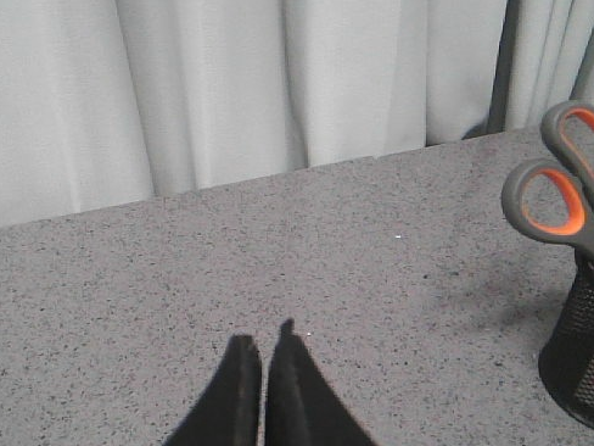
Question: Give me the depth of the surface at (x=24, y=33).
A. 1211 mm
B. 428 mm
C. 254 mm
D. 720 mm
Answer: B

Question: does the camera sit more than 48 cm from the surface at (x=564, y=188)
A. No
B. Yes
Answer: A

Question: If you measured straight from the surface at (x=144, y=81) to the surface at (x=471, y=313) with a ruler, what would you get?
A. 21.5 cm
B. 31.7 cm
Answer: B

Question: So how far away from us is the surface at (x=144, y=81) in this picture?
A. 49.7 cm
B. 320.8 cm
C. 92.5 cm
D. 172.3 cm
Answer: A

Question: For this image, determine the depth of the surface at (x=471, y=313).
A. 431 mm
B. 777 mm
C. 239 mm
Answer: A

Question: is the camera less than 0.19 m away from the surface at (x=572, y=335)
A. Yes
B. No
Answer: B

